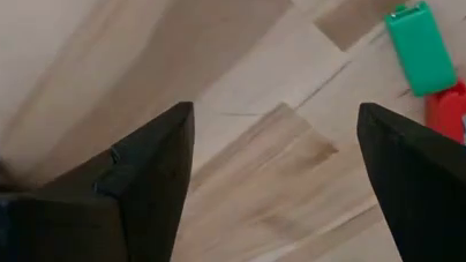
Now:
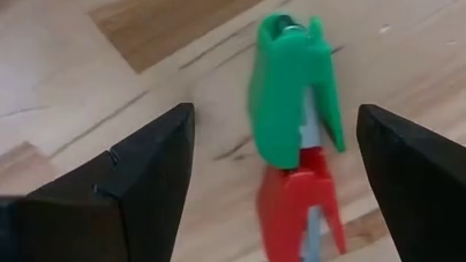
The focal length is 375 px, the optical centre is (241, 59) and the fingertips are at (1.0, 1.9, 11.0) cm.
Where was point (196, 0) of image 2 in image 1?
[374, 1]
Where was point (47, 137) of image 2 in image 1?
[293, 98]
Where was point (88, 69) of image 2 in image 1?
[314, 54]
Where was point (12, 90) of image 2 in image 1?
[273, 73]
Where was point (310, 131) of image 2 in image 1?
[452, 71]
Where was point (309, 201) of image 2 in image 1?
[462, 111]
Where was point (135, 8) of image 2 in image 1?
[339, 14]
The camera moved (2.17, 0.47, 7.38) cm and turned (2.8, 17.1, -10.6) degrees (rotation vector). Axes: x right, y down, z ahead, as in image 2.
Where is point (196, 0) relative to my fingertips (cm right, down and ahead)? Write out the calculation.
Match in image 1: (374, 1)
Lens distortion: small
Without the rotation = (374, 1) rotated by (-2.8, -17.1, 10.6) degrees = (263, 36)
Parallax in x = 263 - 196 = 67 px
Pixels from centre = 263 - 241 = 22 px
Depth = (focal length * move right - pixels from centre * move ahead) / parallax = (375 * 2.17 - 22 * 7.38) / 67 = (813.75 - 162.36) / 67 = 651.39 / 67 = 9.7 cm
Right of the camera = (x - centre x) * depth / focal length = (196 - 241) * 9.7 / 375 = -1.2 cm
Down from the camera = (y - centre y) * depth / focal length = (0 - 59) * 9.7 / 375 = -1.5 cm
From the fingertips = (right, down, depth) - fingertips = (-1.2, -1.5, 9.7) - (1.0, 1.9, 11.0) = (-2.2, -3.4, -1.3) cm
Would closing now pinch that exact spot? no
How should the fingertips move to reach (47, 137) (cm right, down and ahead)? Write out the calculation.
Match in image 1: (293, 98)
Lens distortion: small
Without the rotation = (293, 98) rotated by (-2.8, -17.1, 10.6) degrees = (171, 116)
Parallax in x = 171 - 47 = 124 px
Pixels from centre = 171 - 241 = -70 px
Depth = (focal length * move right - pixels from centre * move ahead) / parallax = (375 * 2.17 - (-70) * 7.38) / 124 = (813.75 - (-516.6)) / 124 = 1330.35 / 124 = 10.7 cm
Right of the camera = (x - centre x) * depth / focal length = (47 - 241) * 10.7 / 375 = -5.5 cm
Down from the camera = (y - centre y) * depth / focal length = (137 - 59) * 10.7 / 375 = 2.2 cm
From the fingertips = (right, down, depth) - fingertips = (-5.5, 2.2, 10.7) - (1.0, 1.9, 11.0) = (-6.5, 0.3, -0.3) cm
Would closing now pinch that exact spot? no
